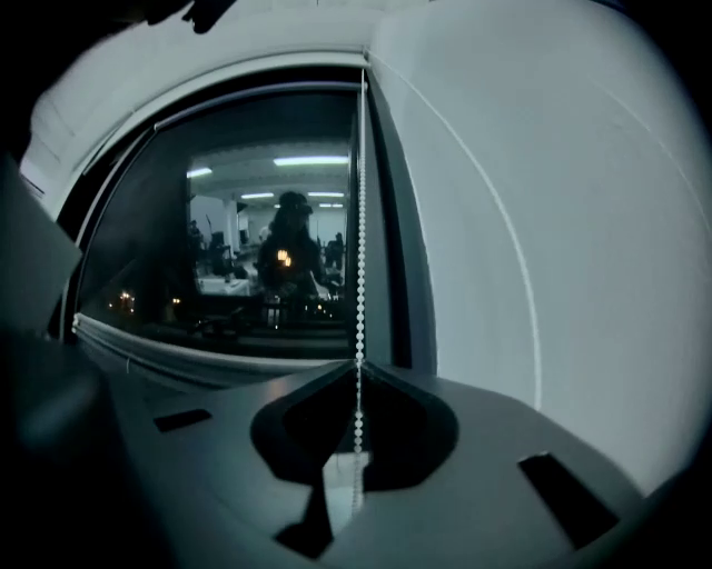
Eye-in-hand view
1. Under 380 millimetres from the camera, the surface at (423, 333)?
Yes.
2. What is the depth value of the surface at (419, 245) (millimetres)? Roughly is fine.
Looks like 181 millimetres.
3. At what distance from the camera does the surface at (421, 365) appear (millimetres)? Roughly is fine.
It's 151 millimetres away.
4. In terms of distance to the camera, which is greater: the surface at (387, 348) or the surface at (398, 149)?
Probably the surface at (398, 149).
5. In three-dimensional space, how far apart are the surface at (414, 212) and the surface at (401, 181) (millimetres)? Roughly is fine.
Looks like 54 millimetres.
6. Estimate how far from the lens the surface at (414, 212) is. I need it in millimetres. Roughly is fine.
Depth: 192 millimetres.
